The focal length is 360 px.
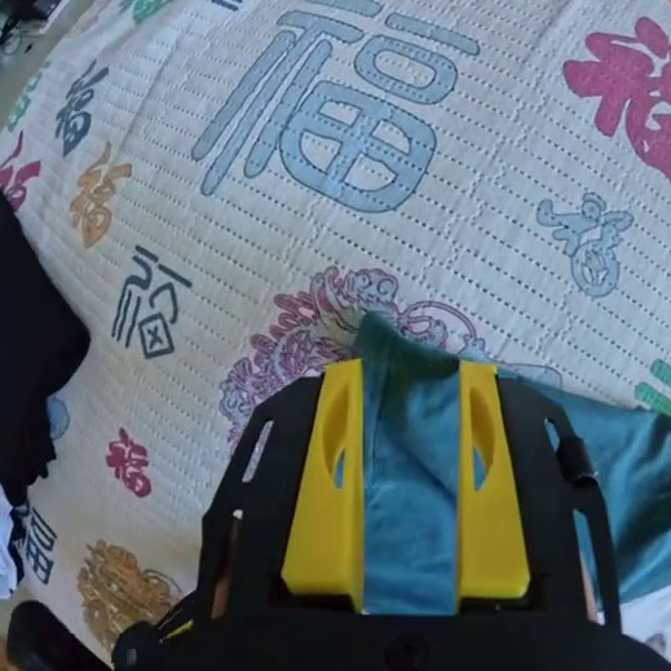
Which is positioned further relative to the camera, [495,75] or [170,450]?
[170,450]

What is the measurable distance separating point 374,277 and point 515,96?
12.3cm

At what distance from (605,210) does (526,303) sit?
67mm

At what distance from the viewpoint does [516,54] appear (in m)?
0.15

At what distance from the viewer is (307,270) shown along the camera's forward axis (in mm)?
180

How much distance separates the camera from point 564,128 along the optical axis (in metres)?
0.15

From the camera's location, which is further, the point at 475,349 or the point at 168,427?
the point at 168,427

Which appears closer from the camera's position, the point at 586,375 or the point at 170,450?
the point at 586,375

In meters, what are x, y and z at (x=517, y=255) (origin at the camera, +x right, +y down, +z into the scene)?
(0.085, -0.040, 0.155)

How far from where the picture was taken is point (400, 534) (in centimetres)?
17.1

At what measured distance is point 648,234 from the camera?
137 mm

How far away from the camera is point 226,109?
188mm

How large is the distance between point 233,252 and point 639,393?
0.22 metres

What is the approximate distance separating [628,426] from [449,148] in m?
0.17

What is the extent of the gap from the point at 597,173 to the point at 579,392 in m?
0.11

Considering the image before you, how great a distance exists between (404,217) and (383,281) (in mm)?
32

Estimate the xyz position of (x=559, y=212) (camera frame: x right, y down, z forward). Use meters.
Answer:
(0.106, -0.063, 0.150)

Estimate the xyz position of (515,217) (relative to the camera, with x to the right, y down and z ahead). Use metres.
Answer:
(0.084, -0.059, 0.155)

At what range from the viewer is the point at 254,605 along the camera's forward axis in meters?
0.05

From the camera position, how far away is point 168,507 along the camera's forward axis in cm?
21.1

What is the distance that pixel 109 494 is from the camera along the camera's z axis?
227mm
